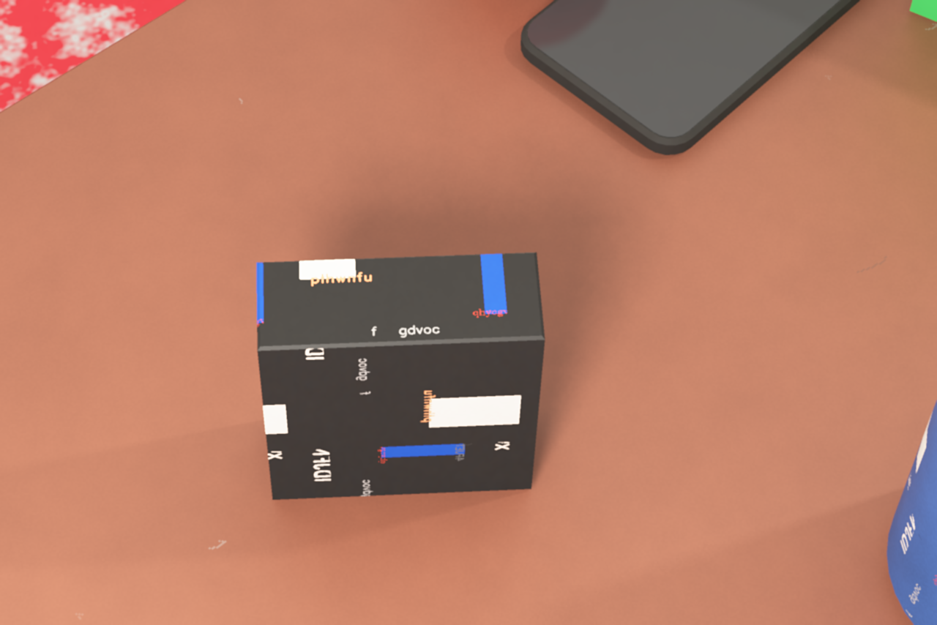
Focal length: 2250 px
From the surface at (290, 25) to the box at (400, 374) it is 19.4 cm.
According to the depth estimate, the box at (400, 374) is 59.2 cm from the camera.
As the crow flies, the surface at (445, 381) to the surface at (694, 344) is 11.0 cm.
